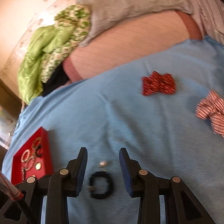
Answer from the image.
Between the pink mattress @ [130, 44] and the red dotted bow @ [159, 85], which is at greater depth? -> the pink mattress
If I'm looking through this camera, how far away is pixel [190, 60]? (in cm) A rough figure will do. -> approximately 29 centimetres
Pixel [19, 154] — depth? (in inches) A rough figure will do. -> approximately 14 inches
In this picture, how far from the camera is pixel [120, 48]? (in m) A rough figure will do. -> approximately 0.47 metres
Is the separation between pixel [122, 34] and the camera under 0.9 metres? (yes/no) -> yes
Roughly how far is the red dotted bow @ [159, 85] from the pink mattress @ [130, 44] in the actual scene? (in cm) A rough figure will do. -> approximately 33 centimetres
